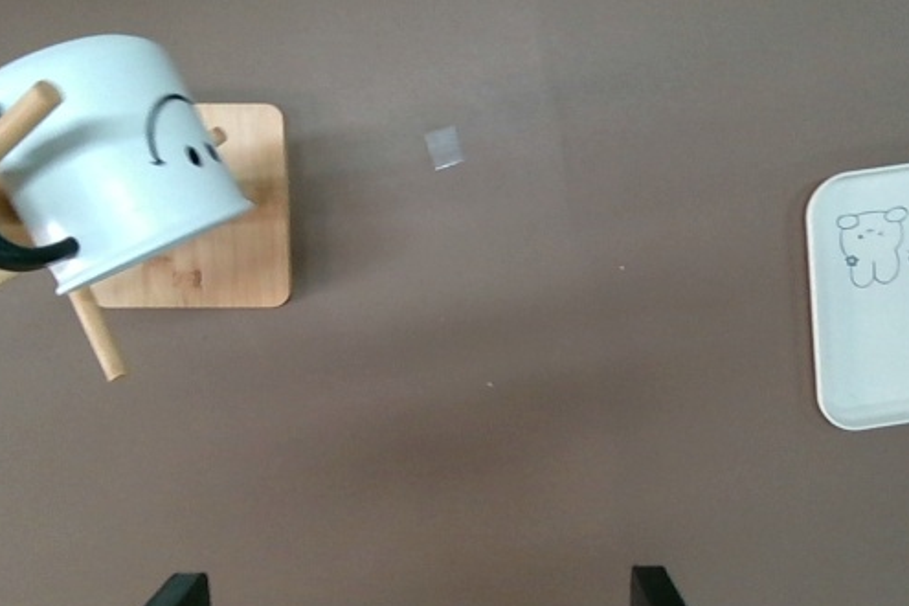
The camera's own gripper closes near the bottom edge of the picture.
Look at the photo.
Input: How far is the fingertip position from the cup?
A. 0.211m
B. 0.446m
Output: A
